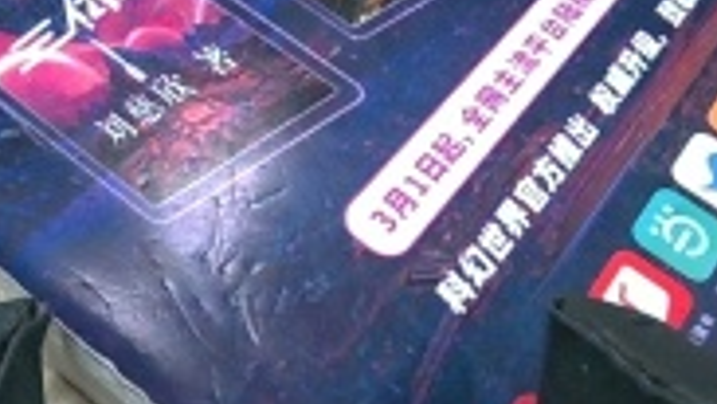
1. Estimate depth: the spot at pixel [636, 139].
138 millimeters.
2. Please compare the spot at pixel [624, 25] and the spot at pixel [479, 366] and say which is nearer to the camera.
The spot at pixel [479, 366].
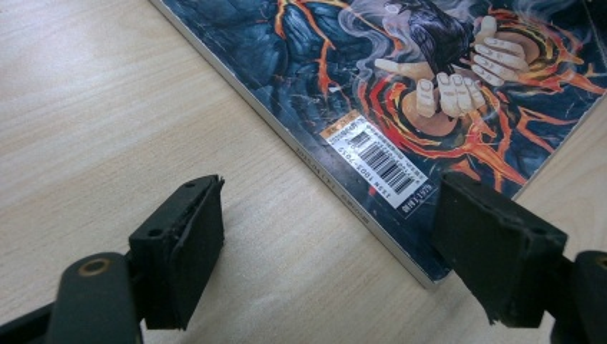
3. Estimate depth: the spot at pixel [226, 59].
132 millimeters.
4. Please compare the spot at pixel [98, 43] and the spot at pixel [464, 179] and say which is nearer to the camera.
The spot at pixel [464, 179].
